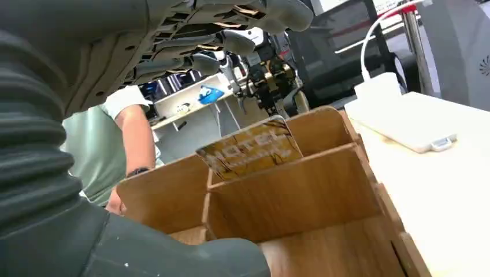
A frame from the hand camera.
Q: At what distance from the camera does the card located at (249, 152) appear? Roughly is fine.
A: Its depth is about 14 cm.
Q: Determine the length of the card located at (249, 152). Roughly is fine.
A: Around 5 cm long.
